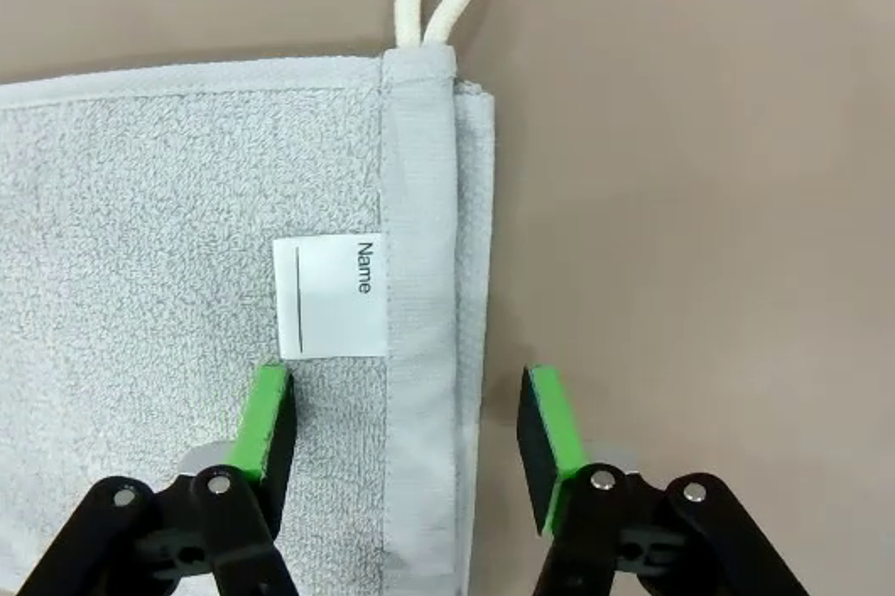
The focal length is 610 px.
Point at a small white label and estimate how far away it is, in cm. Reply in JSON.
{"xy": [331, 276], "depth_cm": 14.8}
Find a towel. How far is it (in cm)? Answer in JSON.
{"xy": [65, 291], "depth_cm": 15.7}
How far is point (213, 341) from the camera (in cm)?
15.6
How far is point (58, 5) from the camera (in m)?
0.144
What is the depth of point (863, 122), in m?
0.135
